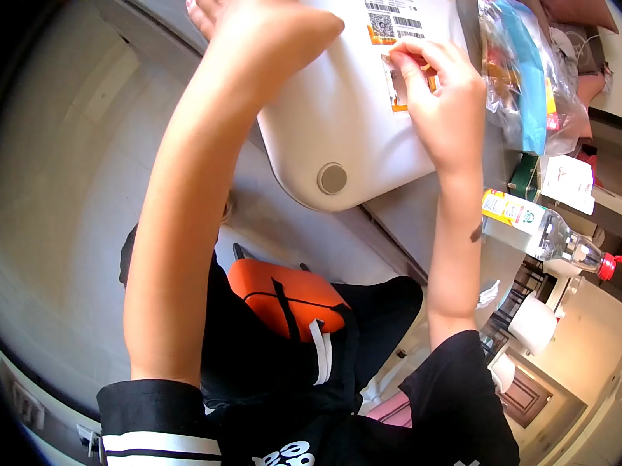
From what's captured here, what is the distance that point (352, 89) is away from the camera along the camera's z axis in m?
0.153

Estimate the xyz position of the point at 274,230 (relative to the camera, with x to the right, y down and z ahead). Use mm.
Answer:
(-107, -8, 699)

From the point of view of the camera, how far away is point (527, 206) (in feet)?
0.655

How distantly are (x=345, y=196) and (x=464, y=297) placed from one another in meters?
0.176

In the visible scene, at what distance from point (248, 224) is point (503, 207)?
600 millimetres

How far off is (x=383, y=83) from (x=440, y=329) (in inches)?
10.67

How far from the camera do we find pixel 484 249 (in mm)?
372

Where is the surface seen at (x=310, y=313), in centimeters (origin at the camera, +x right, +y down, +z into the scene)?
(-0.3, 16.4, 46.4)

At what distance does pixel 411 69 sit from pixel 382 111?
0.044 m

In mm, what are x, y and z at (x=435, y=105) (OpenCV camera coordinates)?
(84, -89, 132)

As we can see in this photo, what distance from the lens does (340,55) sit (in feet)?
0.451

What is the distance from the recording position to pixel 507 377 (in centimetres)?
173.5

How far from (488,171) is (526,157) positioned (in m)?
0.158

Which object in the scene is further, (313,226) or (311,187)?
(313,226)

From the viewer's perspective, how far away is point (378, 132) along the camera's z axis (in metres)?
0.173

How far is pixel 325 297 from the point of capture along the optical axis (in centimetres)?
51.8

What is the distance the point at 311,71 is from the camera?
137 mm

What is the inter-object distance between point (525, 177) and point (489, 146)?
0.136m

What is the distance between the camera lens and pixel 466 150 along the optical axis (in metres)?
0.135
